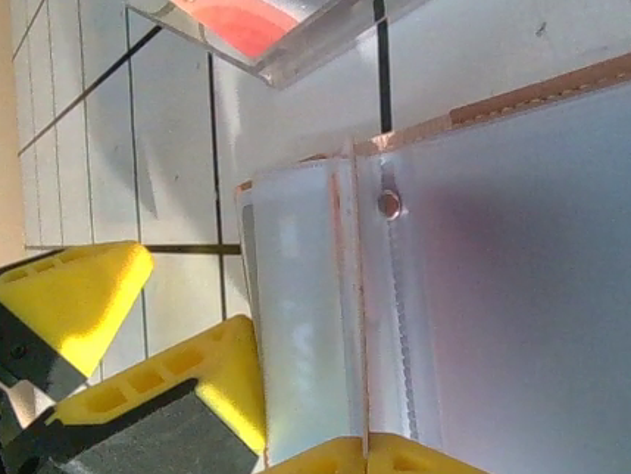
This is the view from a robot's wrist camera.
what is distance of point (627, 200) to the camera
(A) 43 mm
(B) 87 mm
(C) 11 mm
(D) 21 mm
B
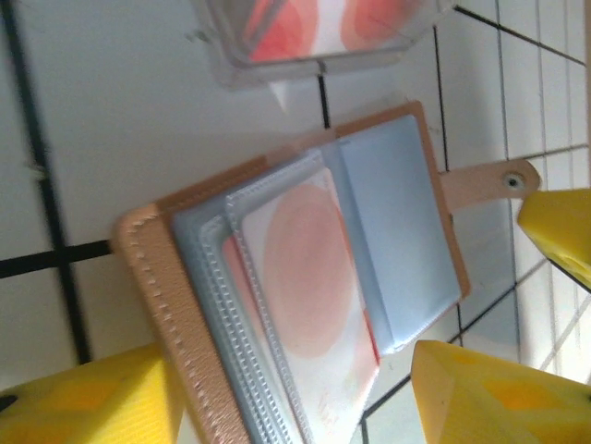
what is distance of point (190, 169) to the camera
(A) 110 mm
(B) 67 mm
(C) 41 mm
A
